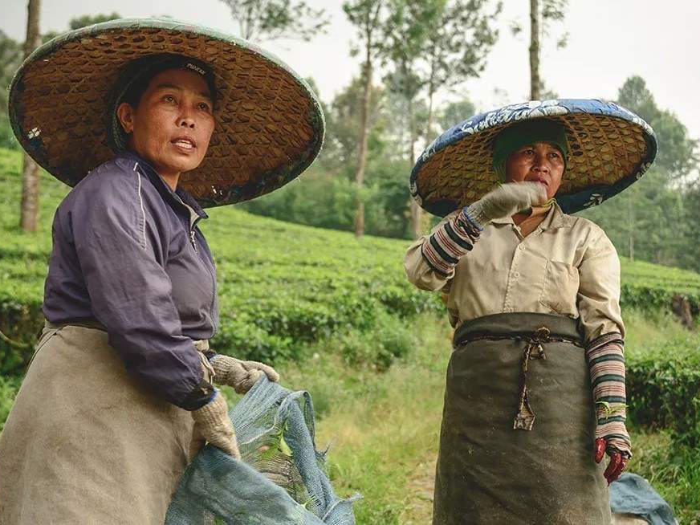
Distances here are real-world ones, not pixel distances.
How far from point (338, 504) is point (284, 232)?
16667 mm

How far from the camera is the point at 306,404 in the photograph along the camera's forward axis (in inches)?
79.2

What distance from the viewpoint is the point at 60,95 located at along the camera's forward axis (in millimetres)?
2021

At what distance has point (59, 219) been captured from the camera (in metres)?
1.61

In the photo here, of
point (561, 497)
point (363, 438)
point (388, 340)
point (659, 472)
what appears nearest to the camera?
point (561, 497)

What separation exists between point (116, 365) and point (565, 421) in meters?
1.38

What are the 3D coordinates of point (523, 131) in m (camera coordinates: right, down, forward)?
(0.60, -0.45, 2.26)

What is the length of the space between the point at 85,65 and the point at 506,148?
4.55ft

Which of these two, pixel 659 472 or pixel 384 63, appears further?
pixel 384 63

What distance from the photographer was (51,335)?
5.27 feet

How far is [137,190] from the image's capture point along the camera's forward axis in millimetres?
1626

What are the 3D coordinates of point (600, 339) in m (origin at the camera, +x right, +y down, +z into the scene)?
(0.81, 0.25, 2.14)

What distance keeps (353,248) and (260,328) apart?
10.2m

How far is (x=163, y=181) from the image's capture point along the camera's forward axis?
1745mm

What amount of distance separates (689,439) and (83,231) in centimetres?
352

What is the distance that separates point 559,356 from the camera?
213cm

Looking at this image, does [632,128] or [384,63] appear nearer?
[632,128]

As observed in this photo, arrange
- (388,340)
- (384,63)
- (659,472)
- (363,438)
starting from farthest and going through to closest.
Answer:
(384,63)
(388,340)
(363,438)
(659,472)

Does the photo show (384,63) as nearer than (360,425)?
No

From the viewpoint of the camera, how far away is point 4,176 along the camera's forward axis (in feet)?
52.6

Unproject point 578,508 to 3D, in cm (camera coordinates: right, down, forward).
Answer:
(71, 77, 206)

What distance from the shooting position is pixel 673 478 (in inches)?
143

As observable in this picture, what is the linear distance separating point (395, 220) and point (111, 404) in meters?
26.8
